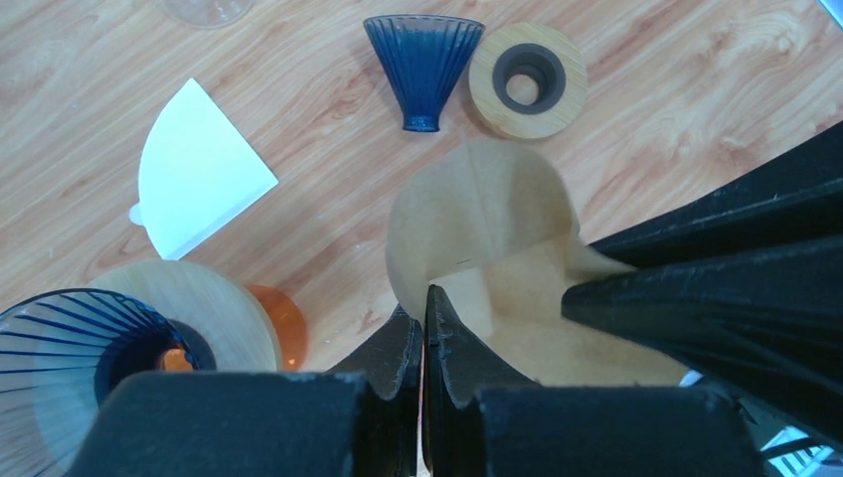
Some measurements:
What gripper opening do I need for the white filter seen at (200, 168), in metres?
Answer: 0.113 m.
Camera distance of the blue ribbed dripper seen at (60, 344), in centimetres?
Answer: 18.9 cm.
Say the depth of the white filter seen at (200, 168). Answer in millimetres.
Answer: 360 mm.
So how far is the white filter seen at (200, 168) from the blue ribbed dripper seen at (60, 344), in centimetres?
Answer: 20.5 cm.
